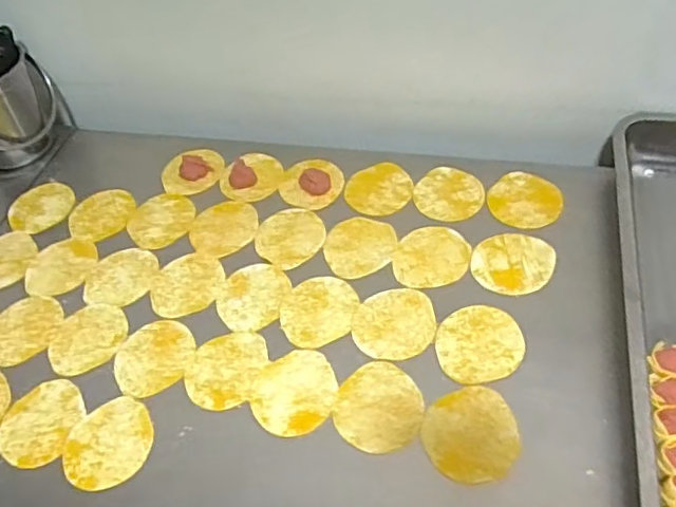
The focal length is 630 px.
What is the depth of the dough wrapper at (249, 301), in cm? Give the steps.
Edges: (217, 297), (284, 297)
Actual span ≈ 7.4 cm
Span in pixels = 284 − 217 = 67 px
Depth = focal length × actual span / span in pixels = 630 × 7.4 / 67 = 69.6 cm
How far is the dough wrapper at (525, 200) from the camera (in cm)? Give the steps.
Edges: (486, 200), (563, 200)
Actual span ≈ 9.0 cm
Span in pixels = 563 − 486 = 77 px
Depth = focal length × actual span / span in pixels = 630 × 9.0 / 77 = 73.6 cm
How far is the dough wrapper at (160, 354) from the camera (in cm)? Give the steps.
Edges: (114, 357), (191, 357)
Actual span ≈ 7.9 cm
Span in pixels = 191 − 114 = 77 px
Depth = focal length × actual span / span in pixels = 630 × 7.9 / 77 = 64.6 cm
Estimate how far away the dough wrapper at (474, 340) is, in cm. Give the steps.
Edges: (434, 344), (526, 344)
Actual span ≈ 9.0 cm
Span in pixels = 526 − 434 = 92 px
Depth = focal length × actual span / span in pixels = 630 × 9.0 / 92 = 61.6 cm
